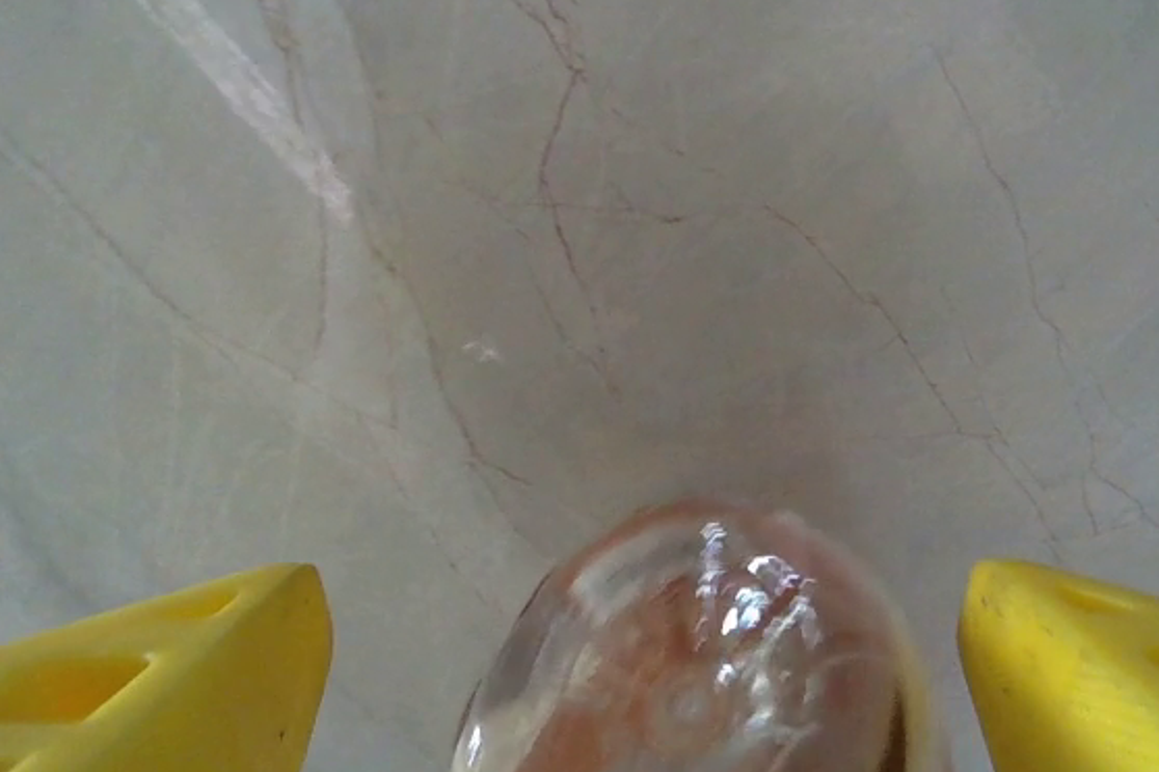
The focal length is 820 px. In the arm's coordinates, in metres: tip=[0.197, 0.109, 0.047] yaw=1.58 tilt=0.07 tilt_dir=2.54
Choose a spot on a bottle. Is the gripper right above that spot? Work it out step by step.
Bottle: pixel (711, 650)
Going straight down, the gripper lands at: (637, 528)
Gap right in the image ~ 0.008 m
Gap up in the image ~ -0.007 m
Image right, in the arm's axes = (cos(yaw), sin(yaw)) = (cos(1.58), sin(1.58)) = (-0.009, 1.000)
Image up, in the arm's axes = (-sin(yaw), cos(yaw)) = (-1.000, -0.009)
Move = gap right * image right + gap up * image up = 0.008 * (-0.009, 1.000) + (-0.007) * (-1.000, -0.009) = (0.007, 0.008) m
New position = tip + move = (0.197, 0.109) + (0.007, 0.008) = (0.204, 0.117) m
Length of the move = sqrt(0.007**2 + 0.008**2) = 0.011 m
Lined up (within 0.02 m)? 0.011 < 0.02, so yes
